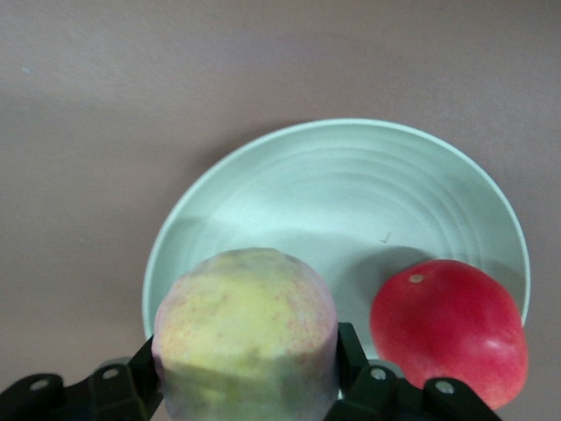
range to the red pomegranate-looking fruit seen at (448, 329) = 0.159 metres.
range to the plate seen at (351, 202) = 0.205 metres.
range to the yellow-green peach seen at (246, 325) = 0.110 metres.
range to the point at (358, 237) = 0.211 metres.
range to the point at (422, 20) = 0.187 metres.
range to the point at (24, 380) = 0.106 metres.
